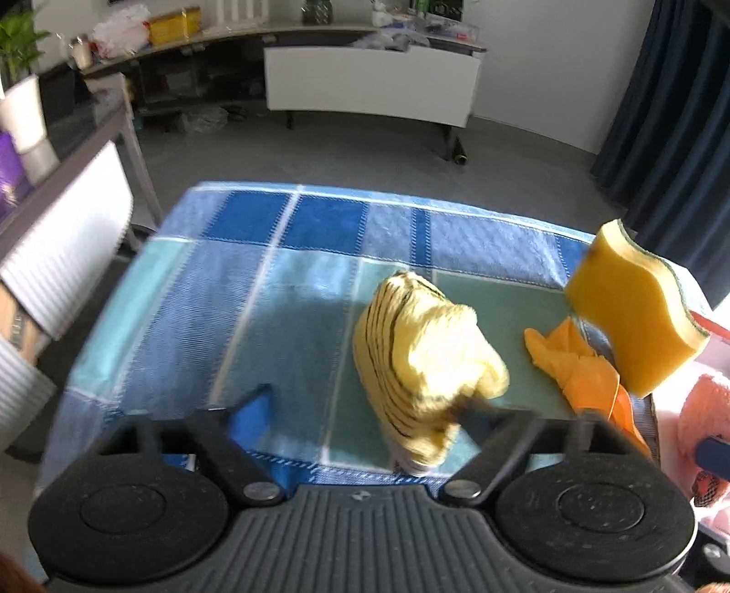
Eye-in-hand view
### What's farther from the viewpoint: the blue checked tablecloth at <283, 256> or the yellow striped cloth at <424, 356>?
The blue checked tablecloth.

### Estimate depth: the point at <513, 144>. [centimeters]
Roughly 125 cm.

### What's the as-the-crow-flies distance from the yellow striped cloth at <424, 356> to the blue checked tablecloth at <283, 256> (centimeters)?
Roughly 15 cm.

### Find the real distance, not the image one, between the point at <445, 149> and the point at <375, 59>. [centimeters]
Roughly 49 cm.

### What depth does the camera see the point at <471, 394> at (centimeters)?
Roughly 12 cm.

### Which is closer to the camera if you compare the point at <368, 223> and the point at <375, 59>?
The point at <368, 223>.

### What is the Euclidean distance between the point at <368, 223> and the point at <513, 144> (centimeters)?
Roughly 136 cm.

### Please report the distance between the lens and the point at <332, 328>. [centimeters]
Roughly 19 cm.

